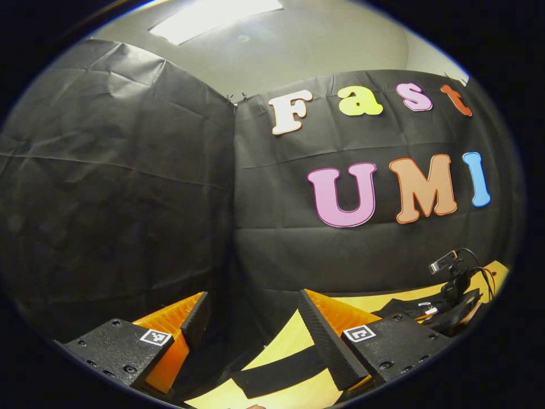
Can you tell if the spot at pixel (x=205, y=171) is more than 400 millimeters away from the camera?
yep
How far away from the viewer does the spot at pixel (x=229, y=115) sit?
roughly 1015 millimeters
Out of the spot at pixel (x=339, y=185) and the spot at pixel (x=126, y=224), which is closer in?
the spot at pixel (x=126, y=224)
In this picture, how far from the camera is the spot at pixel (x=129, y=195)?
roughly 367 millimeters
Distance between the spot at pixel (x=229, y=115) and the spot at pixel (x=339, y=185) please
roughly 834 millimeters
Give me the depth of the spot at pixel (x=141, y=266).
roughly 365 millimeters
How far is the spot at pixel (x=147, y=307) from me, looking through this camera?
roughly 334 millimeters
